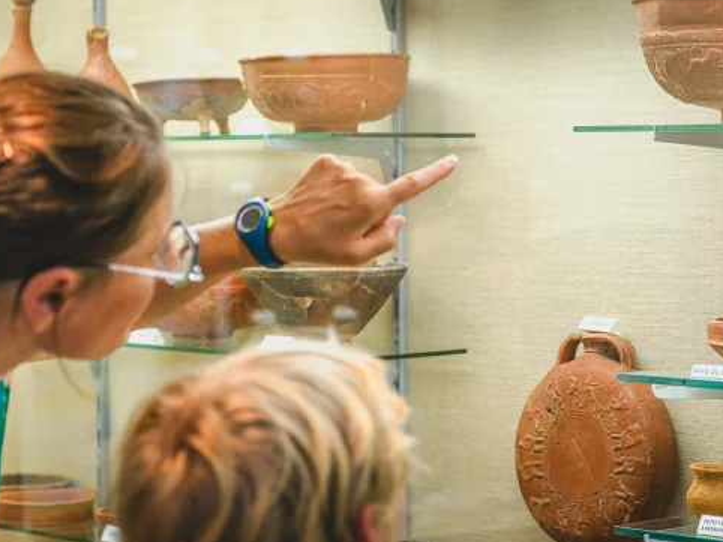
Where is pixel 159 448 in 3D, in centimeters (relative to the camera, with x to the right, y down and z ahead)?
(-15, 14, 116)

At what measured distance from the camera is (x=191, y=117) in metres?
3.14

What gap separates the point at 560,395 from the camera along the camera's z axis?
273 cm

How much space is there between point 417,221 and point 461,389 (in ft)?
1.16

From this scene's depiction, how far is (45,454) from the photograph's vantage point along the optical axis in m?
3.70

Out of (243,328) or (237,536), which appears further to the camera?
(243,328)

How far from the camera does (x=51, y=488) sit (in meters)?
3.57

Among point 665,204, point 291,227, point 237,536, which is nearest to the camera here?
point 237,536

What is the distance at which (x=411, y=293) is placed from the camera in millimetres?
3117

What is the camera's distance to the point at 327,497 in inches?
44.3

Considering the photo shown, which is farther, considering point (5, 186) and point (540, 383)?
point (540, 383)

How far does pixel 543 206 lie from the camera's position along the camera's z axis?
2.88 metres

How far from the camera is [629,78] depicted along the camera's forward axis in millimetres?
2739

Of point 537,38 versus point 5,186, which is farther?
point 537,38

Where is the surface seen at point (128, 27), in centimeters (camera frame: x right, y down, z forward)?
(-54, -57, 352)

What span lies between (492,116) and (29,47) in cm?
114

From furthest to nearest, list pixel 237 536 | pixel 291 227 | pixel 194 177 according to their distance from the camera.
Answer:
pixel 194 177, pixel 291 227, pixel 237 536

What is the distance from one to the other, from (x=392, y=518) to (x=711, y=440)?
1.60 meters

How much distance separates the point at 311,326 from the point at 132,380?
80cm

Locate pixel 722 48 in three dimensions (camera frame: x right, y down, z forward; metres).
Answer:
(0.55, -0.34, 2.32)

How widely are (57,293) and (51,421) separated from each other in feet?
7.95

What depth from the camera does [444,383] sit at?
307cm

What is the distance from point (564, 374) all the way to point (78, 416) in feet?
4.75
